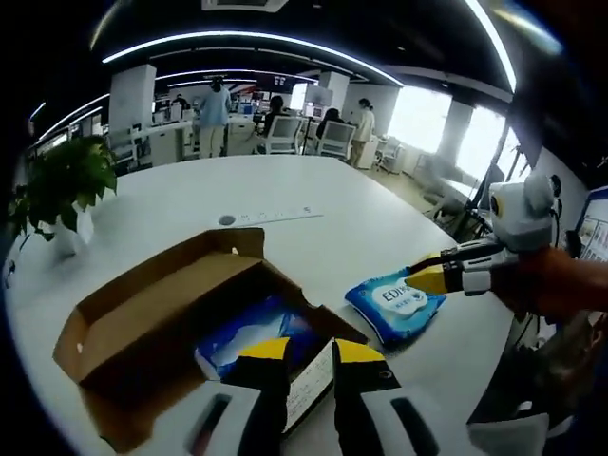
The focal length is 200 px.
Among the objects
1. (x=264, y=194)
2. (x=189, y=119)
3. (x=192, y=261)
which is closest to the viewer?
(x=192, y=261)

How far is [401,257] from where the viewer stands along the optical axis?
0.446 meters

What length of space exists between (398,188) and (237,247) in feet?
10.994

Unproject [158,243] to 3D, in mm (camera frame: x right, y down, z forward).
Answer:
(-329, -8, 330)

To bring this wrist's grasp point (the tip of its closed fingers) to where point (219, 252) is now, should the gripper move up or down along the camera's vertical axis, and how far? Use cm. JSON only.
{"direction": "up", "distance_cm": 4.3}

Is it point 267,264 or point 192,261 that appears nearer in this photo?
point 267,264

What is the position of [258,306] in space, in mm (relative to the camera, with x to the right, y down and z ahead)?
(-64, 69, 223)

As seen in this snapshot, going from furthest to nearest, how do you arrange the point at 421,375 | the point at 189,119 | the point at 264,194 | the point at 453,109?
1. the point at 189,119
2. the point at 453,109
3. the point at 264,194
4. the point at 421,375

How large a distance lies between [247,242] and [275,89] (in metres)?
3.052

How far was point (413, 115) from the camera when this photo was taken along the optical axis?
11.055 feet

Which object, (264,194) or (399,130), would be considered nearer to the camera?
(264,194)

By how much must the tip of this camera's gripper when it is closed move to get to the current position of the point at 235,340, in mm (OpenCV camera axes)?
(-79, 47, 58)

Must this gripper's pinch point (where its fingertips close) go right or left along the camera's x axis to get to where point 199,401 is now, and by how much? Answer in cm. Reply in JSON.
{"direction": "left", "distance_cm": 3.7}

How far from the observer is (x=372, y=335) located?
27.7 centimetres

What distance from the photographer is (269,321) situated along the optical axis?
20.9cm

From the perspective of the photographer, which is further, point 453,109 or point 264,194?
point 453,109

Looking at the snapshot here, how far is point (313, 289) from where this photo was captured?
331 millimetres

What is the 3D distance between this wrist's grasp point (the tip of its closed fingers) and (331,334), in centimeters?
9.6

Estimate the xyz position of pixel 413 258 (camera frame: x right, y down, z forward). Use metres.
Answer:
(0.250, 0.028, 0.455)

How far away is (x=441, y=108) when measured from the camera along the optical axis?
2.809 metres

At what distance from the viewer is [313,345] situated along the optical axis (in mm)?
210

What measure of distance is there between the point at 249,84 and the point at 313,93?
2.948 m

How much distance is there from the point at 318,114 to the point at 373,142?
1.121 metres

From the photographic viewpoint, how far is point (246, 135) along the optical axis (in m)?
2.370

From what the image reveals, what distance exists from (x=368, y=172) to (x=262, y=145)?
79.66 inches

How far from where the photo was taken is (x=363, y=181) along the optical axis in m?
0.832

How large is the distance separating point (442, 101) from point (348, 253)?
15.415ft
